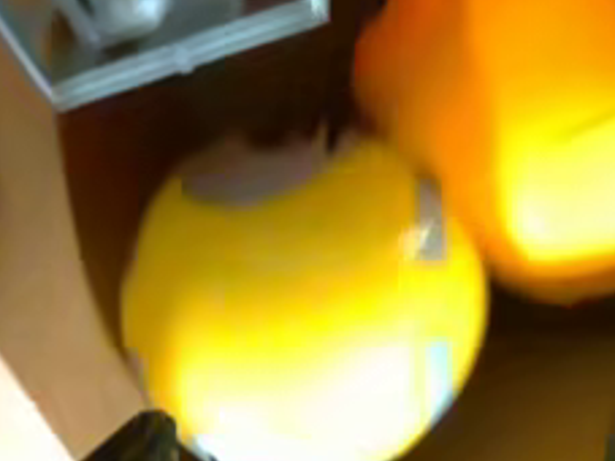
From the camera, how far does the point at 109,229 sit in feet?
0.504

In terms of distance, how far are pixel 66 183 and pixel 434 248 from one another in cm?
5.9

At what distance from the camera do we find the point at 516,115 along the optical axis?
12.6 centimetres

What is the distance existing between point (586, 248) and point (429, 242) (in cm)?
2.4

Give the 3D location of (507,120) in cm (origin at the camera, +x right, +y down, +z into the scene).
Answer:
(3.0, -1.6, 12.7)

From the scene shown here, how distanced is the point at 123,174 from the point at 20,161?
0.028 meters

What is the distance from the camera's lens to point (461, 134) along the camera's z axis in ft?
0.427

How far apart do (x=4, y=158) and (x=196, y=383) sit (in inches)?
1.69

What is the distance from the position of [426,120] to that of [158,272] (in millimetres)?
47

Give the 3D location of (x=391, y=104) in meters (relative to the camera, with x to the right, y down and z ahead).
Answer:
(0.013, -0.020, 0.137)

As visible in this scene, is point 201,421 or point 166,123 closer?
point 201,421

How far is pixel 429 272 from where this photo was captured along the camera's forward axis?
0.131 m

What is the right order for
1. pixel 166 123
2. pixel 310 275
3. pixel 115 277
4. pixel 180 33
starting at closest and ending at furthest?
pixel 180 33 < pixel 310 275 < pixel 115 277 < pixel 166 123

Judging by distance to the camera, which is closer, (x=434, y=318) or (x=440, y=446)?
(x=434, y=318)

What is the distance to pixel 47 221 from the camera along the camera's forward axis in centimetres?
13.8

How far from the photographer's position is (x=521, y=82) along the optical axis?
125 millimetres

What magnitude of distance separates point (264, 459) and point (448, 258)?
0.136ft

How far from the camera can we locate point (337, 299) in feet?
0.427

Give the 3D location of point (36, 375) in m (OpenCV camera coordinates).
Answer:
(-0.037, 0.020, 0.128)

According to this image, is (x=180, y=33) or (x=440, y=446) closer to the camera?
(x=180, y=33)

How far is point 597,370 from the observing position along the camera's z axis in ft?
0.517

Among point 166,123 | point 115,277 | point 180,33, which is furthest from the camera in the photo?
point 166,123

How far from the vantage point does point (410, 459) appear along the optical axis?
0.504 feet
